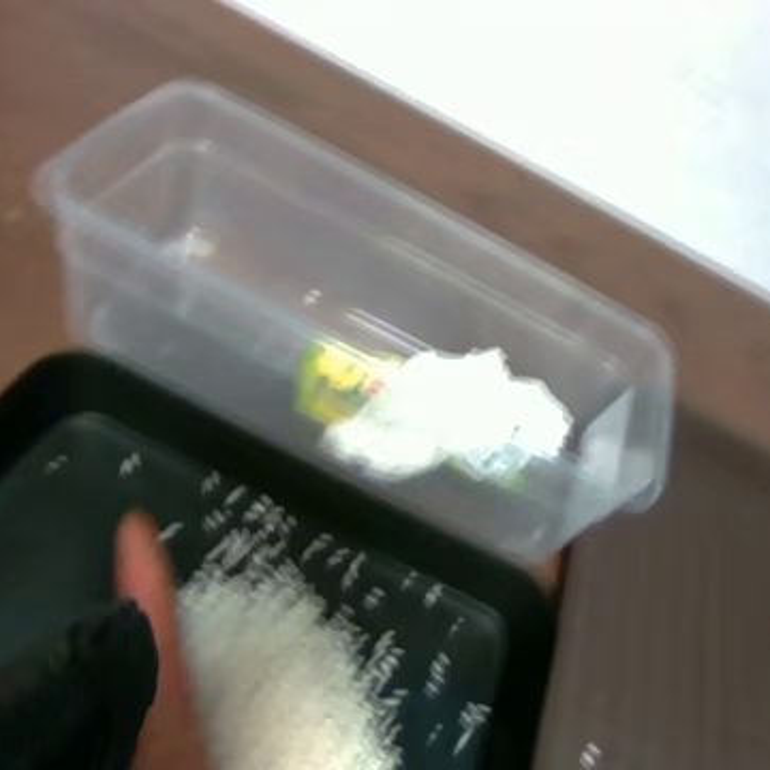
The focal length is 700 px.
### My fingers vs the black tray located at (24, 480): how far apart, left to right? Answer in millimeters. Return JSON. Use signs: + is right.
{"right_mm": -199}

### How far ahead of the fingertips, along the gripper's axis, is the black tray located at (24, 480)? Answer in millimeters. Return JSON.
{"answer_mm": 189}

